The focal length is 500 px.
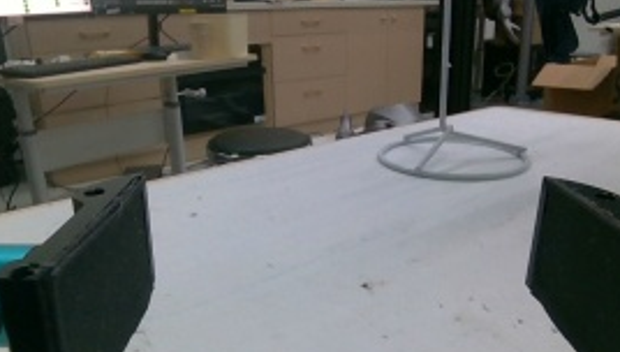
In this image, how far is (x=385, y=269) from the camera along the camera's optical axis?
27.4 cm

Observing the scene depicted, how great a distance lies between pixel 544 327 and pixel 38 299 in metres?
0.214

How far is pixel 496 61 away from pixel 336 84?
49.70 inches

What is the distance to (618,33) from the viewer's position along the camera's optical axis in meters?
1.970

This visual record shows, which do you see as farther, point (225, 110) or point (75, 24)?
point (225, 110)

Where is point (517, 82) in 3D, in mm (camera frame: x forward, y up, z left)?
(3486, 643, -1415)

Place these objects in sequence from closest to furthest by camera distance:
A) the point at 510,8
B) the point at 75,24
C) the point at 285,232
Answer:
the point at 285,232
the point at 75,24
the point at 510,8

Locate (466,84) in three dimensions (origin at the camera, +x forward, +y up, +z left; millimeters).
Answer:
(1384, 249, -424)

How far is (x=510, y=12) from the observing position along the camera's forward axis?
3533mm

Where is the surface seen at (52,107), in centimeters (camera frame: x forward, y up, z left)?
(238.2, 33.3, 125.7)

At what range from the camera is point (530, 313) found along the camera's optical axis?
23.0 cm

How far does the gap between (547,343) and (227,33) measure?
5.274 ft

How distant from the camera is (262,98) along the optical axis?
3.055 metres

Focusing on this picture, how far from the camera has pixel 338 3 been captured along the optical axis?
3137 mm

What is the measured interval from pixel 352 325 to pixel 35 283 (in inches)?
7.03

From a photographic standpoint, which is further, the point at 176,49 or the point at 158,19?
the point at 158,19

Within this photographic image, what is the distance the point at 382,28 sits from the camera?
338.8 cm

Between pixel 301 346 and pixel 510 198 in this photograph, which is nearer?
pixel 301 346

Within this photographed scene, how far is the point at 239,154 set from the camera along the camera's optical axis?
138.7cm

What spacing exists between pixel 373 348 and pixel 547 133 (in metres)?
0.442

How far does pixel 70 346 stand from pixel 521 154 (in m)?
0.468

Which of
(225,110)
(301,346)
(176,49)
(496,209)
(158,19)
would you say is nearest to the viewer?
(301,346)

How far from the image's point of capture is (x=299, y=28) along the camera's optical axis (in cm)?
304.3
